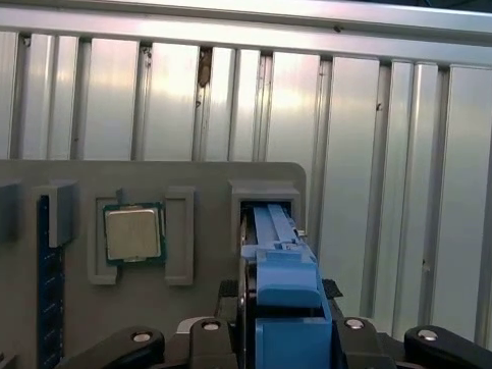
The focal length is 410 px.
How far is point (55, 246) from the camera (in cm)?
23.4
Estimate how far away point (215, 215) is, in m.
0.257
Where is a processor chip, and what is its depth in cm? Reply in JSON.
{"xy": [133, 225], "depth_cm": 24.4}
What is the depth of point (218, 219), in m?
0.257
